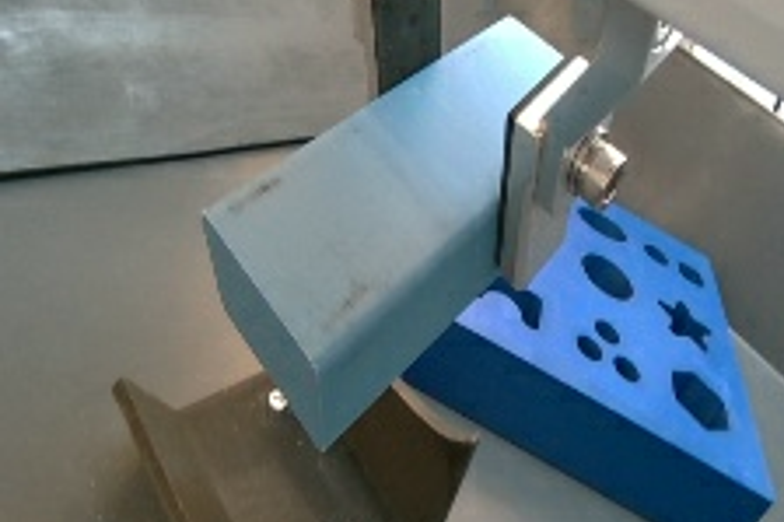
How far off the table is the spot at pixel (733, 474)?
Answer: 1.9 inches
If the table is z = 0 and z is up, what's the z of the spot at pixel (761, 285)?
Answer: 1.7 inches
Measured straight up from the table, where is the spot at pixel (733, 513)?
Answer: 1.2 inches
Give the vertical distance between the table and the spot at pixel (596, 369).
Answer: 1.9 inches
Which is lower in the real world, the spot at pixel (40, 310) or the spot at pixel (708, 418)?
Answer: the spot at pixel (40, 310)
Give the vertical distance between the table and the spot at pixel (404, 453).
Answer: 1.5 inches
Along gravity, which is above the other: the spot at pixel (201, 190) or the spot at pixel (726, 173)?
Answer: the spot at pixel (726, 173)
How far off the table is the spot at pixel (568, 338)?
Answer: 1.9 inches
